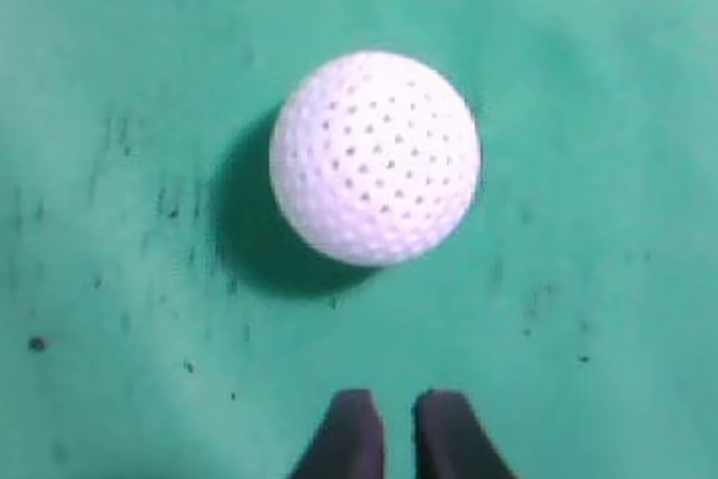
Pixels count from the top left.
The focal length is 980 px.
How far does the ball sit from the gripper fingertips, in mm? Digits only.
61

